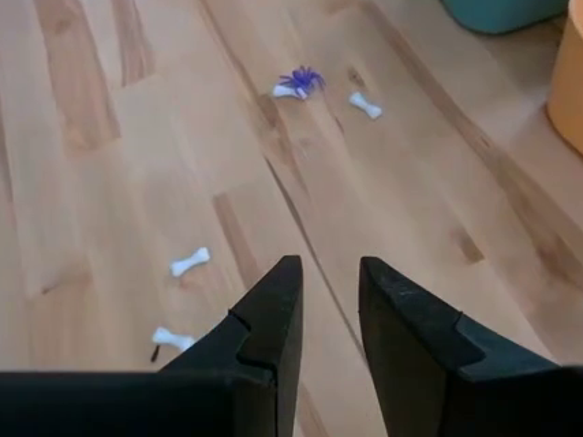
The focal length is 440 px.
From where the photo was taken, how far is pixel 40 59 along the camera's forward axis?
374mm

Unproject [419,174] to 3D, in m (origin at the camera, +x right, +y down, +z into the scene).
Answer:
(0.081, -0.028, 0.277)

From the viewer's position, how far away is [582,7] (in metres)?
0.228

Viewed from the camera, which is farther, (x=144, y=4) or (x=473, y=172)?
(x=144, y=4)

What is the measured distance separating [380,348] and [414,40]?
291 millimetres

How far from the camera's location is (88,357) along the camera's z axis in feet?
0.853

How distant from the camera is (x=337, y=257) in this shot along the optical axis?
263mm

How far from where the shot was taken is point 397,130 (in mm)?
293

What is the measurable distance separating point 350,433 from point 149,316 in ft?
0.428

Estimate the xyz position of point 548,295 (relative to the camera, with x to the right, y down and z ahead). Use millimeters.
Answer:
(138, 41, 236)

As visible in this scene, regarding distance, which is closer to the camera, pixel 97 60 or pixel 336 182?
pixel 336 182

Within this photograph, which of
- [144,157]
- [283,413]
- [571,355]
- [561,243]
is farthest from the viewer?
[144,157]

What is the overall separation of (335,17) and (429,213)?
18.1cm

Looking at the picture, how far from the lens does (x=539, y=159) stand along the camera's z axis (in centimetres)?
26.9

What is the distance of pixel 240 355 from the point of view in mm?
62

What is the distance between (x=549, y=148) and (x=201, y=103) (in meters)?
0.238

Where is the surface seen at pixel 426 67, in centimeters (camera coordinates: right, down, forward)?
(9.6, -10.7, 31.1)

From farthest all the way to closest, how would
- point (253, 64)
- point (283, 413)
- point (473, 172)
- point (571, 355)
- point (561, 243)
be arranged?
1. point (253, 64)
2. point (473, 172)
3. point (561, 243)
4. point (571, 355)
5. point (283, 413)

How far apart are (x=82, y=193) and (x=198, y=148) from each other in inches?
3.40

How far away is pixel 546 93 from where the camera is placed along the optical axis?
11.33 inches

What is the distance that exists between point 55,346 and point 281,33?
0.886 ft

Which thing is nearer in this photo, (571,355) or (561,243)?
(571,355)

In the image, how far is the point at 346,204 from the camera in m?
0.276
